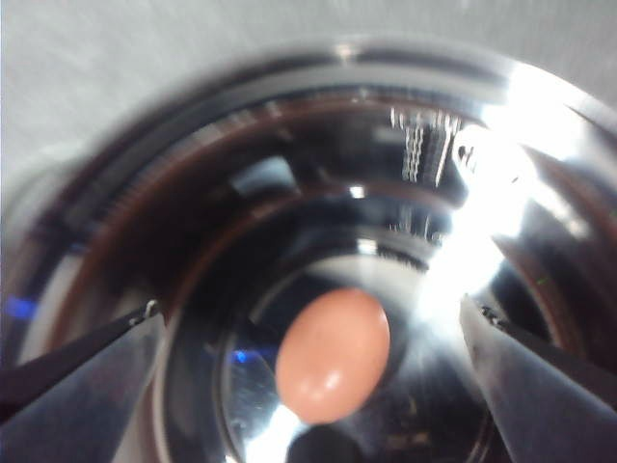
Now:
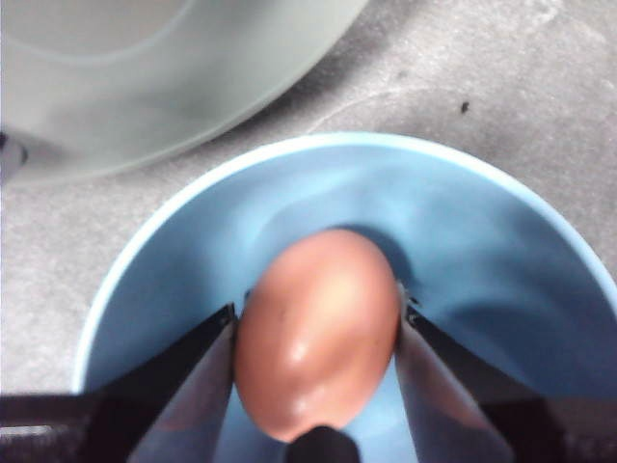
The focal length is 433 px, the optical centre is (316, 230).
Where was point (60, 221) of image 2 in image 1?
out of view
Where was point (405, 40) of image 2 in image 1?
out of view
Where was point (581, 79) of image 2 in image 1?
out of view
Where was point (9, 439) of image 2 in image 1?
on the gripper
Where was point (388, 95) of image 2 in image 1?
out of view
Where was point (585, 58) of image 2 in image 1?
out of view
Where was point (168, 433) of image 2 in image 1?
on the gripper
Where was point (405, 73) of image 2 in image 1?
out of view
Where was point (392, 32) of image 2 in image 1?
out of view
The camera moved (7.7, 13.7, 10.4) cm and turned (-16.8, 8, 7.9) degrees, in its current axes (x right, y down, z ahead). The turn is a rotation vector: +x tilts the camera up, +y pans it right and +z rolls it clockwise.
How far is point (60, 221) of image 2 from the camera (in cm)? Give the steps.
In image 1: out of view, so can't triangulate
Estimated depth ≈ 15.2 cm
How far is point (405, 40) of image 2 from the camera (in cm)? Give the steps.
In image 1: out of view, so can't triangulate
Estimated depth ≈ 15.1 cm
